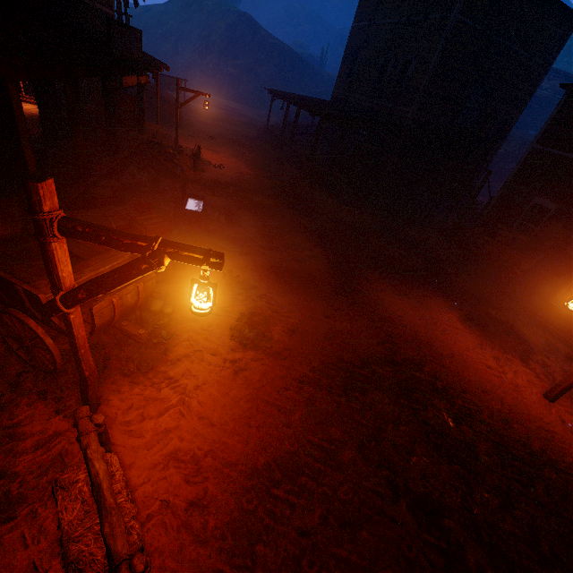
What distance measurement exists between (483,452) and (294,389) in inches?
146

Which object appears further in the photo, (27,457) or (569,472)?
(569,472)

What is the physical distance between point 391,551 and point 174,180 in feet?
43.5

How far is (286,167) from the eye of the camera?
1919cm

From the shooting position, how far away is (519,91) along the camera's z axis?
16.9 meters

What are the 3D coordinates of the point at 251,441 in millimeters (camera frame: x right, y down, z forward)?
(-547, 2402, 4430)

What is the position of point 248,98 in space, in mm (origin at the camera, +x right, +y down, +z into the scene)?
(-6487, -31977, 48844)

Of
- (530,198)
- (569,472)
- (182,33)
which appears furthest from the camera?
(182,33)

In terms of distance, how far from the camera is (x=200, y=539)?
3.39 metres

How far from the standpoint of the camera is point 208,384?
5000mm

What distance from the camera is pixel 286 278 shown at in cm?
837

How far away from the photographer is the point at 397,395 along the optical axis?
233 inches

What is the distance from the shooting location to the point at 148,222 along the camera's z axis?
675cm

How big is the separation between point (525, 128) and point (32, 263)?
56114 mm

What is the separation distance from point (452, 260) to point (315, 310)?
8.39 meters

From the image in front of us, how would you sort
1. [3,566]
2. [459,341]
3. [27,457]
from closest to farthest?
[3,566]
[27,457]
[459,341]

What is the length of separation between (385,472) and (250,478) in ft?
7.10

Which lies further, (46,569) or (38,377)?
(38,377)

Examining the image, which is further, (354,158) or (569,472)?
(354,158)

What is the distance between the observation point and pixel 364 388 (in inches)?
230

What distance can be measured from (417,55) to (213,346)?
61.4ft

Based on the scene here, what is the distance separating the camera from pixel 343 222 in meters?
13.5

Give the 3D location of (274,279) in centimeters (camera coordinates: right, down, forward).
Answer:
(-34, -19, 816)
